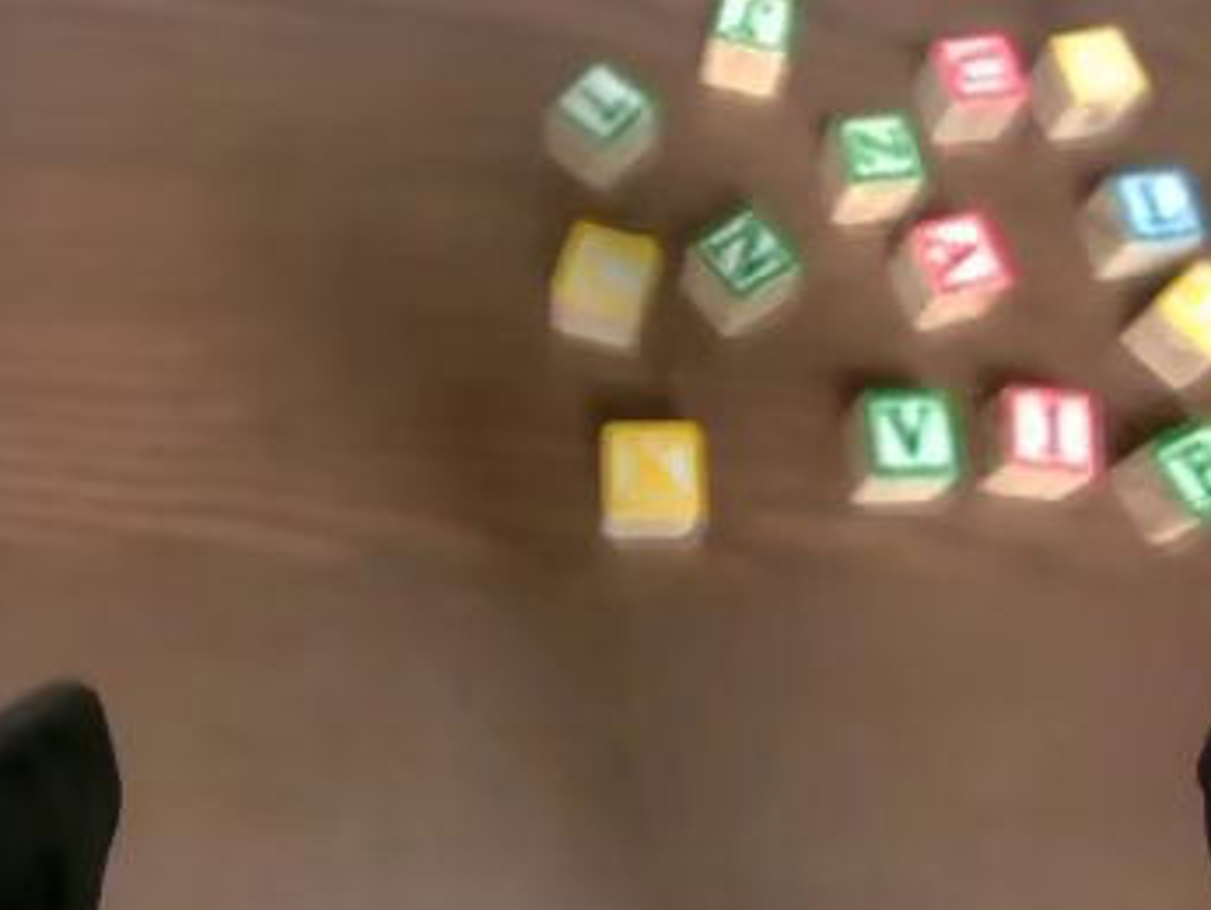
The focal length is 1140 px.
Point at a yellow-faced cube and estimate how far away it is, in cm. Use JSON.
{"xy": [649, 474], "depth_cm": 36.1}
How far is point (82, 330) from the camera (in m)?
0.40
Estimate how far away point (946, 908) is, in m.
0.35
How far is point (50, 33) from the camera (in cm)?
44.6
